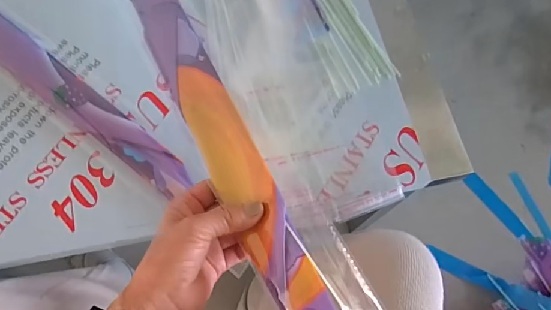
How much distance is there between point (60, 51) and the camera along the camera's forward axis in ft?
1.834

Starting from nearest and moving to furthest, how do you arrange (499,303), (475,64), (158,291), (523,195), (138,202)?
(158,291), (138,202), (499,303), (523,195), (475,64)

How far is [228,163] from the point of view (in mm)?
377

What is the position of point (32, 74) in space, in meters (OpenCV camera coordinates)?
(-0.322, -0.107, 0.533)

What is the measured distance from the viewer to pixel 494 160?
1103mm

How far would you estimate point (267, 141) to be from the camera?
539mm

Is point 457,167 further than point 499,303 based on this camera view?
No

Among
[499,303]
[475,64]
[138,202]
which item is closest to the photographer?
[138,202]

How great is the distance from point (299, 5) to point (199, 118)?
29.1 cm

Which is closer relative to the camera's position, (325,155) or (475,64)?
(325,155)

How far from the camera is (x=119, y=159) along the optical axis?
1.687 feet

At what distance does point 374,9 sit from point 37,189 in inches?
20.71

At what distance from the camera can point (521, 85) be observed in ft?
3.712

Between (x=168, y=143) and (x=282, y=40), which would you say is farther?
(x=282, y=40)

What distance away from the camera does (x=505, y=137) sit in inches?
43.42

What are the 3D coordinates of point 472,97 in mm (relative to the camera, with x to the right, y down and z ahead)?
(521, -151, 1165)

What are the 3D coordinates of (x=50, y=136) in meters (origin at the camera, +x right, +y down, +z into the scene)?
(-0.289, -0.024, 0.516)

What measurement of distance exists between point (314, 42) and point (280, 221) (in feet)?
1.085

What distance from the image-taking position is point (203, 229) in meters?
0.325

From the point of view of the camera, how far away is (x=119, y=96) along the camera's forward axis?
0.549 m

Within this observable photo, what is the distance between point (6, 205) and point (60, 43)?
9.17 inches

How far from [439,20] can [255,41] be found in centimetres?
84.3

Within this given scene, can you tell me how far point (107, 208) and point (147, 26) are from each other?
0.730 ft
